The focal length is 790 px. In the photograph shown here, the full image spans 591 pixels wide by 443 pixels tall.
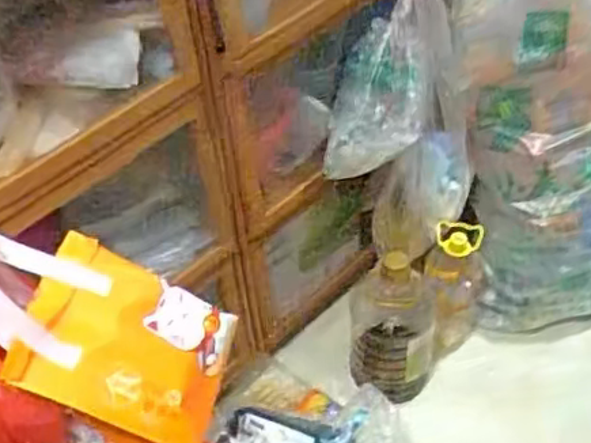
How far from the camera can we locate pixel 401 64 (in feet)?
4.146

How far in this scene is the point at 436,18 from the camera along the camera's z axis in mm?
1242

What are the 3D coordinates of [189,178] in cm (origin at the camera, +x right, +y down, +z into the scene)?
(-16.5, -6.5, 124.3)

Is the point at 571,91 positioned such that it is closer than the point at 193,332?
No

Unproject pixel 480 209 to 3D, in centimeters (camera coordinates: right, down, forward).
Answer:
(35.6, -2.1, 150.7)

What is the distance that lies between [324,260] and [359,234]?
9.0 cm

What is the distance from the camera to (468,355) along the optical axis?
1.622m

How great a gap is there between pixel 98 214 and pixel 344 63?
0.461 metres

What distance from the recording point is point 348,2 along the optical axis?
4.022 ft

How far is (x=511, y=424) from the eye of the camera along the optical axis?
5.188 feet

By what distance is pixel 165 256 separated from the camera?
1270mm

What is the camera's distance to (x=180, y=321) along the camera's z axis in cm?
94.8

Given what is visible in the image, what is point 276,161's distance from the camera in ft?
4.638

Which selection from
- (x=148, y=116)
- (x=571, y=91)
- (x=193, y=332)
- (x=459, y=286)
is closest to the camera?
(x=193, y=332)

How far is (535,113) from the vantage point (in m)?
1.385

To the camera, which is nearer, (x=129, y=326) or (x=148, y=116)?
(x=129, y=326)

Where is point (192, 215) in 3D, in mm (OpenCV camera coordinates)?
(-165, -8, 1271)

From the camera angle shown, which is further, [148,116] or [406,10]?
[406,10]

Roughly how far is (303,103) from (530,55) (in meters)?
0.397

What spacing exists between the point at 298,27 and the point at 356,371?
71.2 cm

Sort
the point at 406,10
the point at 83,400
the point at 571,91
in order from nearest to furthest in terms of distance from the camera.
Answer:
1. the point at 83,400
2. the point at 406,10
3. the point at 571,91

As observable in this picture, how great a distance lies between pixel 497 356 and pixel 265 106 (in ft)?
2.354

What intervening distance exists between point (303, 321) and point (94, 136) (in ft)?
2.543
